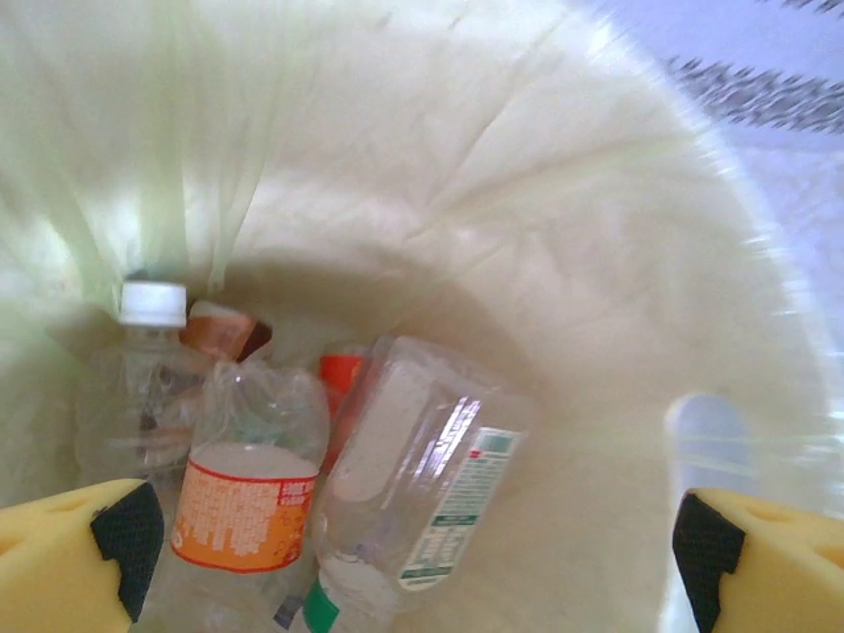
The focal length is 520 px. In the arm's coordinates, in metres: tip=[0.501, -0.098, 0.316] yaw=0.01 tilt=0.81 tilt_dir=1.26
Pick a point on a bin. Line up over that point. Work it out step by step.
Bin: at (482, 178)
Spot straight below the gripper: (308, 491)
Gap right in the picture: about 0.042 m
Gap up in the picture: about 0.111 m
Picture right, in the arm's axes = (cos(yaw), sin(yaw)) = (cos(0.01), sin(0.01)) = (1.000, 0.010)
Picture up, in the arm's axes = (-sin(yaw), cos(yaw)) = (-0.010, 1.000)
Move = gap right * picture right + gap up * picture up = 0.042 * (1.000, 0.010) + 0.111 * (-0.010, 1.000) = (0.041, 0.111) m
Goal = tip + move = (0.501, -0.098) + (0.041, 0.111) = (0.542, 0.013) m
Length of the move = sqrt(0.041^2 + 0.111^2) = 0.118 m
Already lined up (within 0.02 m)? 0.118 >= 0.02, so no
